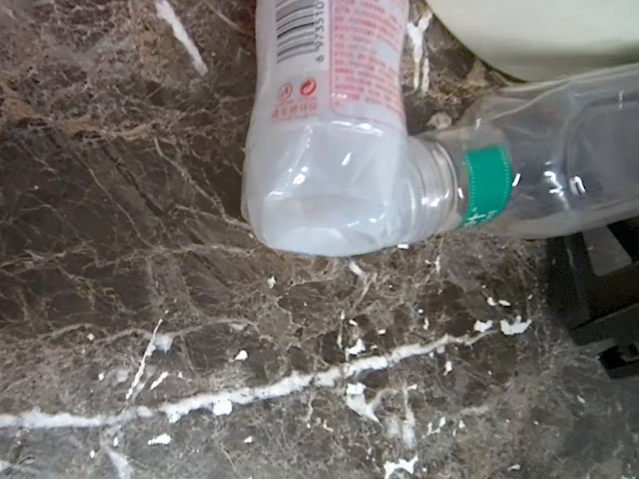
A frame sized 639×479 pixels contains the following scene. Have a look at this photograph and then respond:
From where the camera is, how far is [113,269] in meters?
0.188

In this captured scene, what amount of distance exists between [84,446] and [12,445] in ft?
0.082

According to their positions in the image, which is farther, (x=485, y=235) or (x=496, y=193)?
(x=485, y=235)

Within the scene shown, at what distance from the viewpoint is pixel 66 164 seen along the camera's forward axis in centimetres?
18.1

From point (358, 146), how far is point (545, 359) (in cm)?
19.0

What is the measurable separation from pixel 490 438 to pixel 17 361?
224mm

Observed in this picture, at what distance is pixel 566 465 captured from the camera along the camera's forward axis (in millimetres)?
315

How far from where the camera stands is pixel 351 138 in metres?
0.175

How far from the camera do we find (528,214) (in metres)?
0.256

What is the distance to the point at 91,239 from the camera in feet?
0.603

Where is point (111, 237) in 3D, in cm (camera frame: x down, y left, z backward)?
(-0.1, 7.7, -18.8)

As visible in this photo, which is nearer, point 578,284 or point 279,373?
point 279,373

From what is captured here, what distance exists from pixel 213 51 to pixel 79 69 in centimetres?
5.6

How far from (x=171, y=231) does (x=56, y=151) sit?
0.051 meters

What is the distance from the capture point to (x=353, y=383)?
24.3cm

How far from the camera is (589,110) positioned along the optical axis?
255mm

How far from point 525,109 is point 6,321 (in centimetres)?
21.9

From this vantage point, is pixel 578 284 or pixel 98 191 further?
pixel 578 284

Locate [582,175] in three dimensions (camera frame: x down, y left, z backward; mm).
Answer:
(-23, -102, -255)

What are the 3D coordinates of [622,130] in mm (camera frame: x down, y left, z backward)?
(-40, -117, -258)

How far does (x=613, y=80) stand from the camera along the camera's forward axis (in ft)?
0.859

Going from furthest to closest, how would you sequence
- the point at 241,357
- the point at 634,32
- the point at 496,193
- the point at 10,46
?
the point at 634,32 > the point at 496,193 > the point at 241,357 > the point at 10,46

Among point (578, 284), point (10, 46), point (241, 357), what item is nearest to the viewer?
point (10, 46)
